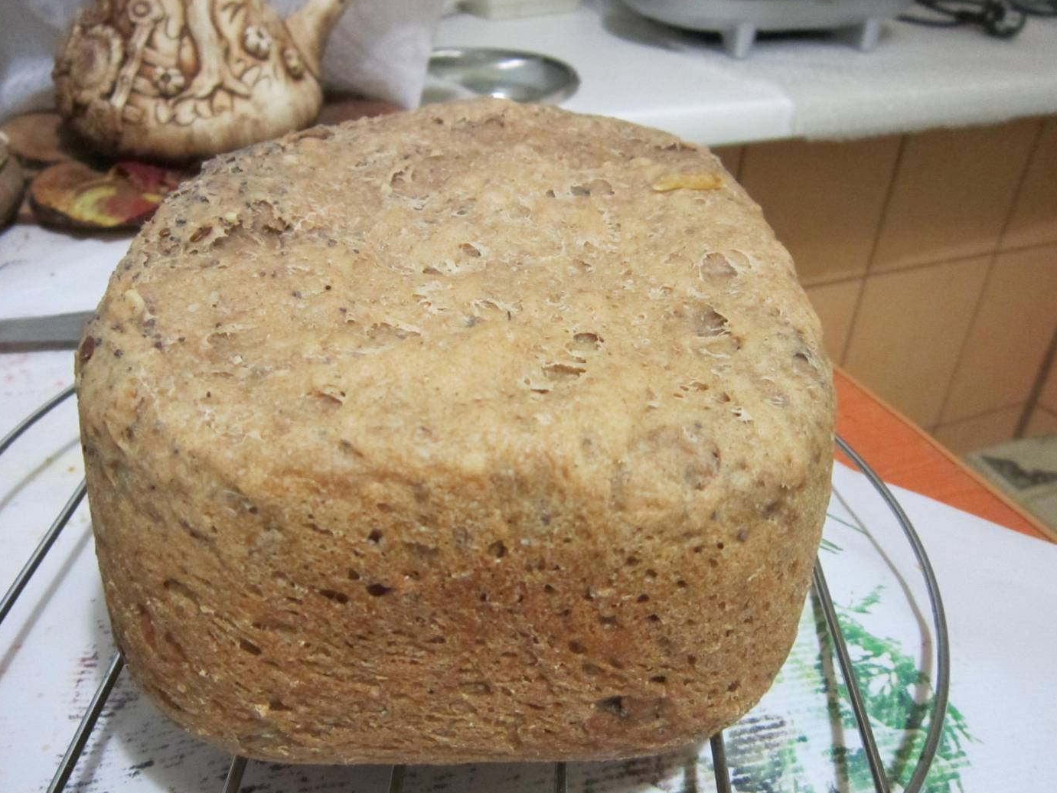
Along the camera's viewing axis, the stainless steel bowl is 95.1cm out.
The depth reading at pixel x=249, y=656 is 48.5cm.
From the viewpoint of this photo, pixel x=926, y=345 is 117.3cm away.
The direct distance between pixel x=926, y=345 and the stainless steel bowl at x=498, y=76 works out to 49.4cm.
